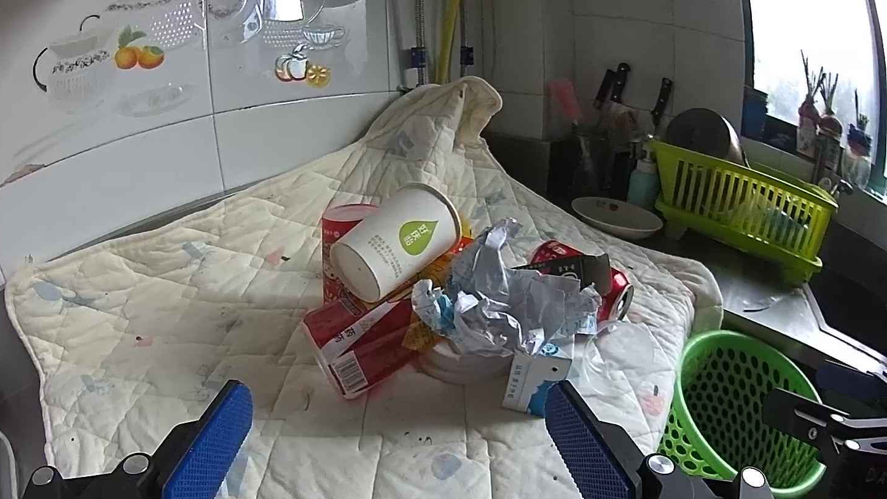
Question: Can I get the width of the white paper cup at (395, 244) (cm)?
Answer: About 5.8 centimetres.

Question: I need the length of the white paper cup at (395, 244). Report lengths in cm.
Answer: About 10.3 centimetres.

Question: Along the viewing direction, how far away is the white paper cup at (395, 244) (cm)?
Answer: About 26.5 centimetres.

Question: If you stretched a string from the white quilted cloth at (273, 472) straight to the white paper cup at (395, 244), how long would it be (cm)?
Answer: About 18.3 centimetres.

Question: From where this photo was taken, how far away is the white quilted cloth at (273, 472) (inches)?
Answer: About 9.0 inches.

